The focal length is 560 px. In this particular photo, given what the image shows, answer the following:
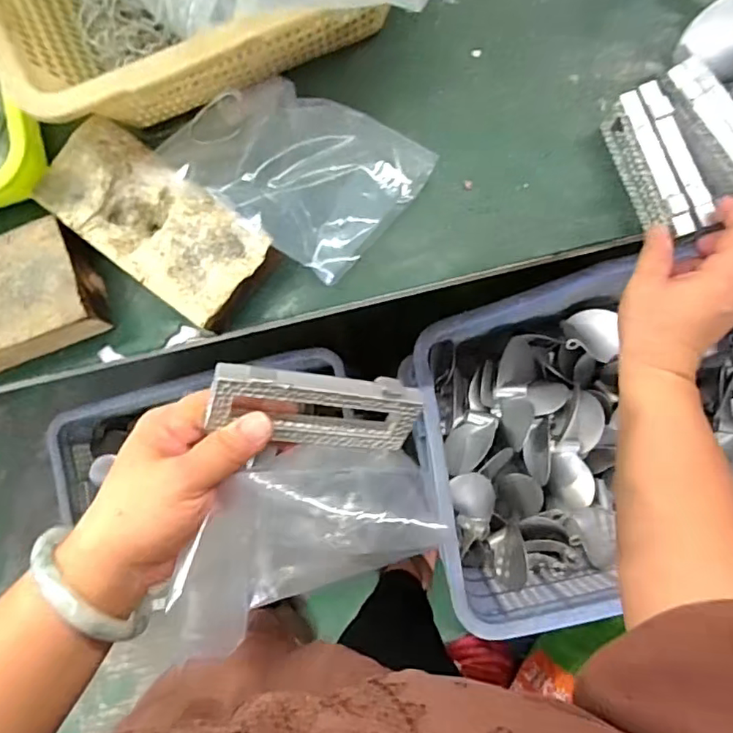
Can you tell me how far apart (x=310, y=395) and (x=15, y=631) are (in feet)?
0.55

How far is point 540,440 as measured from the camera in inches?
26.97

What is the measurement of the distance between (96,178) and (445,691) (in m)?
0.42

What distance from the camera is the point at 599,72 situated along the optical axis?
444 millimetres

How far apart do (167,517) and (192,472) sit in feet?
0.08

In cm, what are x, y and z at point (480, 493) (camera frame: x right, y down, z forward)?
(14.1, 15.8, 68.9)

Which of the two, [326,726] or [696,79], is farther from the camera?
[696,79]

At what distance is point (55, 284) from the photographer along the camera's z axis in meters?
0.42

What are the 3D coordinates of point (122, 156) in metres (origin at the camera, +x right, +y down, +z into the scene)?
(-0.189, -0.163, 0.429)

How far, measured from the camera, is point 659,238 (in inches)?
15.25

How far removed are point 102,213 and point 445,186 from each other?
27.1cm

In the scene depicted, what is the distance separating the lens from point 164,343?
0.46 m

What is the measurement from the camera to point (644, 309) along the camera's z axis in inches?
14.31

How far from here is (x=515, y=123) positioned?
1.468 ft

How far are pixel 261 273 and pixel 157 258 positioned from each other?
80 millimetres

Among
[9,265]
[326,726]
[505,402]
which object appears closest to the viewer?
[326,726]

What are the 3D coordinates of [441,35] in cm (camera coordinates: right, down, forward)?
(6.3, -27.6, 46.4)

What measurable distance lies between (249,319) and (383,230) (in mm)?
131

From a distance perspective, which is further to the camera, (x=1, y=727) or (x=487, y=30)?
(x=487, y=30)

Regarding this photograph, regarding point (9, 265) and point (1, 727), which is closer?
point (1, 727)

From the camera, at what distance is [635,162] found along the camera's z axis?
421 millimetres

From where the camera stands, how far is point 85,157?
0.43 metres

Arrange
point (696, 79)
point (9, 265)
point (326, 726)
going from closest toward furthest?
point (326, 726) → point (696, 79) → point (9, 265)
